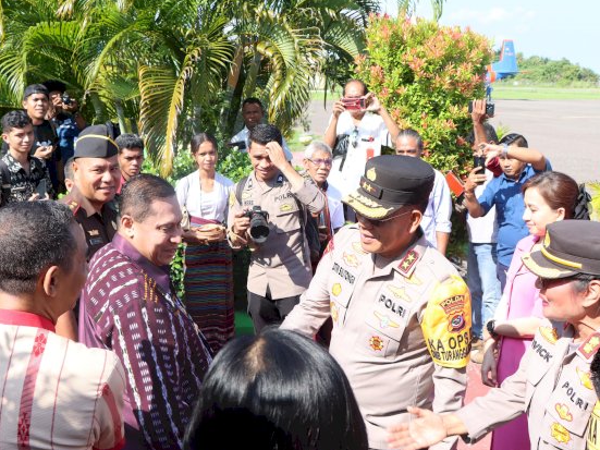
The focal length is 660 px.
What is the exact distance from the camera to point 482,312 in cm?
572

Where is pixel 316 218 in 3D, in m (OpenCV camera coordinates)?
(0.12, -0.05, 4.76)

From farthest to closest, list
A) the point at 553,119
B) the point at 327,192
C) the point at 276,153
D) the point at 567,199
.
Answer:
the point at 553,119 → the point at 327,192 → the point at 276,153 → the point at 567,199

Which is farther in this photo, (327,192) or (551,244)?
(327,192)

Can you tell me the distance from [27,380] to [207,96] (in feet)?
19.4

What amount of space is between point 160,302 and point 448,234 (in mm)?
3476

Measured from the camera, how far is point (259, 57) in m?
7.71

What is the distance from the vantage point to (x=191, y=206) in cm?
523

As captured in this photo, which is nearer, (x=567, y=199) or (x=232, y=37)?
(x=567, y=199)

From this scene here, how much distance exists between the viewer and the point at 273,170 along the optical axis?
4721 mm

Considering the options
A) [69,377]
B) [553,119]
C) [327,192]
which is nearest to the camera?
[69,377]

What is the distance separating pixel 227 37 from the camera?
742 cm

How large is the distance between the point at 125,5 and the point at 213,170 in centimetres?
254

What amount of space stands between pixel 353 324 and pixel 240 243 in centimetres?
198

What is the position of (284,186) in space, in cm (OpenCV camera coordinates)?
(-11, -27, 466)

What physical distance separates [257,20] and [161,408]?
19.5 feet

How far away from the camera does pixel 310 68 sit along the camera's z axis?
7.24m

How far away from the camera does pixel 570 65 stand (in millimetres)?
79422

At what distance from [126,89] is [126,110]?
944 millimetres

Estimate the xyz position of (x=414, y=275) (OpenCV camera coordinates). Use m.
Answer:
(0.45, 0.20, 2.57)

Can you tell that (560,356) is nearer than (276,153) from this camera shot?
Yes

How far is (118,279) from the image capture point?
7.44 ft

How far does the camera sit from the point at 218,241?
463 centimetres
